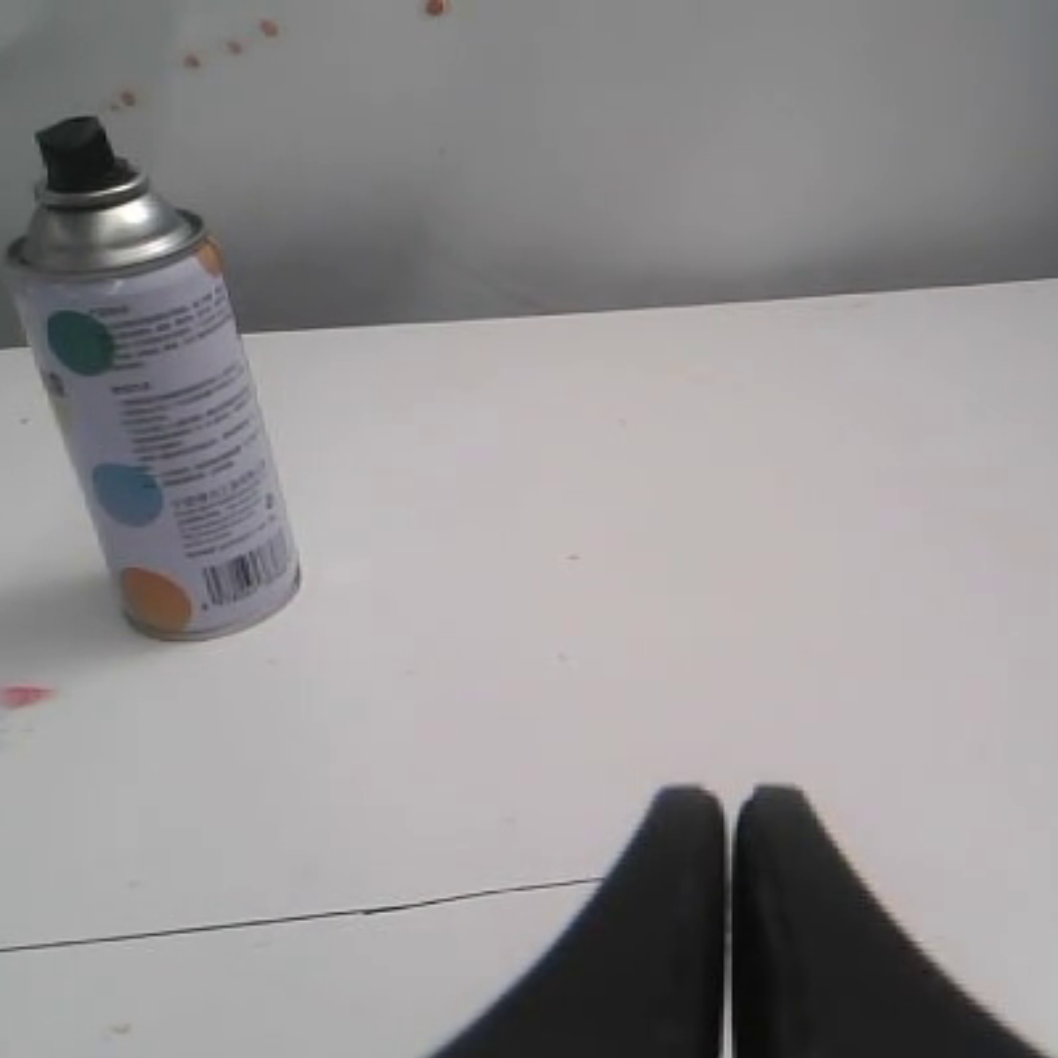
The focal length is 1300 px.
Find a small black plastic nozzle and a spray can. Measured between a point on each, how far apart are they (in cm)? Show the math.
Small black plastic nozzle: pixel (83, 165), depth ≈ 38.7 cm
Spray can: pixel (123, 306), depth ≈ 38.9 cm
Difference in the image plane ≈ 4.2 cm
Depth difference = 38.9 - 38.7 = 0.2 cm
Straight-line distance = sqrt(difference in the image plane^2 + depth difference^2) = sqrt(4.2^2 + 0.2^2) = 4.2 cm
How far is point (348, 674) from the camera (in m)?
0.439
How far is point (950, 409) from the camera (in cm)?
59.1
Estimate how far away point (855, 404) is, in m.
0.598
